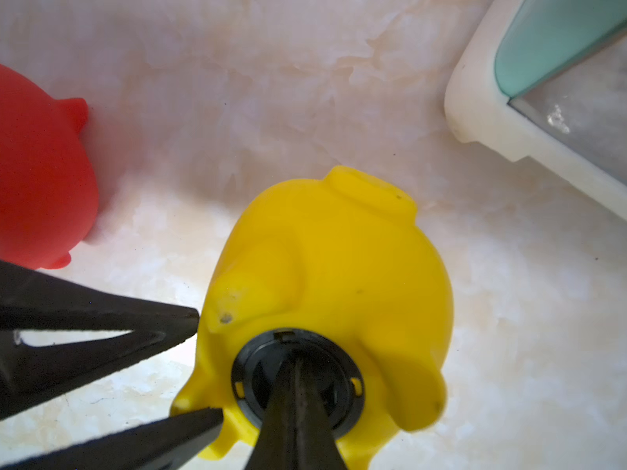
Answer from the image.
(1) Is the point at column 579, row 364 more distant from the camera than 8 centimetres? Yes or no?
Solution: yes
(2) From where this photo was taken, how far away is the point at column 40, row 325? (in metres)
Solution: 0.074 metres
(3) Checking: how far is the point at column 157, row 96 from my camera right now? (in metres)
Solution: 0.178 metres
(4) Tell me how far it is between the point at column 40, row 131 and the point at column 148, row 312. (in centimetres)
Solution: 11.8 centimetres
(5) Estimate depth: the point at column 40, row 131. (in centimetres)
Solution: 12.7 centimetres
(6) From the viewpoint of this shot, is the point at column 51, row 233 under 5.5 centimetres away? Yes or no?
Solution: no
